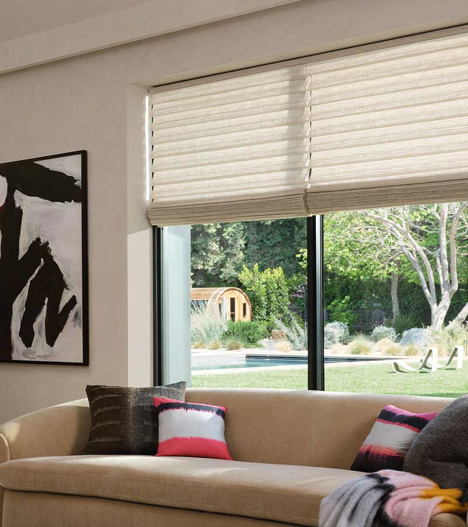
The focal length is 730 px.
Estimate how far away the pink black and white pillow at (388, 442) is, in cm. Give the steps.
Opposite edges: (351, 469), (437, 412)
Real span ≈ 43.6 cm
Span in pixels = sqrt((437 - 351)^2 + (469 - 412)^2) = 103 px
Depth = focal length * real span / span in pixels = 730 * 43.6 / 103 = 309.0 cm
